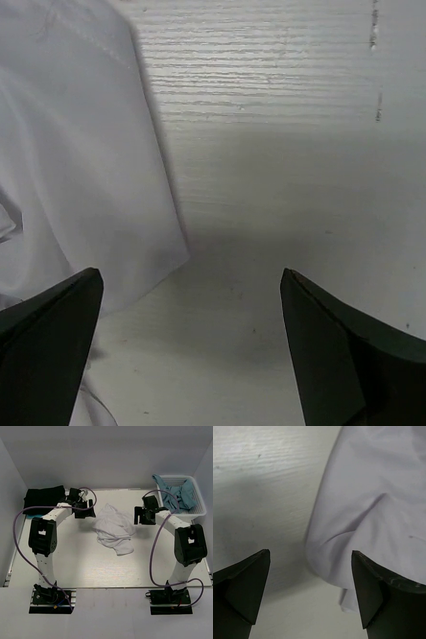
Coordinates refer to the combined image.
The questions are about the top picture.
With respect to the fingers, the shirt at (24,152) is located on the left.
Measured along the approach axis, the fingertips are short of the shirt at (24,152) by 73 millimeters.
